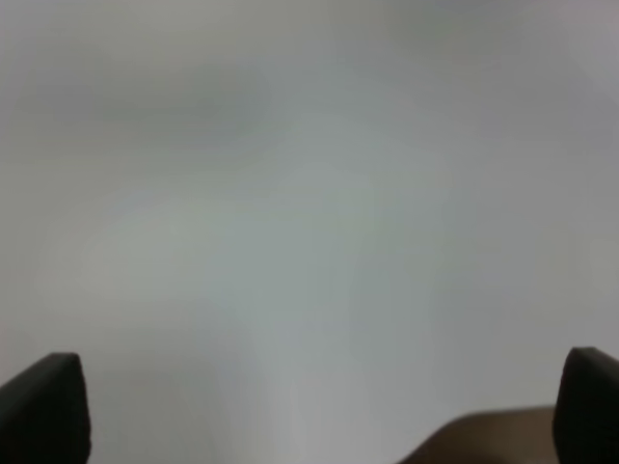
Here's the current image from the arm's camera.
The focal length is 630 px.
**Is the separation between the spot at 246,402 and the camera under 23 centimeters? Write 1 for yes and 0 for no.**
0

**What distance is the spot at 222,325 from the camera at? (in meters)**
0.355 meters or so.

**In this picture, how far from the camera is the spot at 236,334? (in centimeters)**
That's 35.3 centimeters.

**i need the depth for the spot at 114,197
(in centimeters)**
It's 37.7 centimeters away.

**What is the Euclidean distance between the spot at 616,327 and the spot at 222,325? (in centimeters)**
About 22.5 centimeters.

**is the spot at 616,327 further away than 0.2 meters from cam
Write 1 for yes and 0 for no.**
1

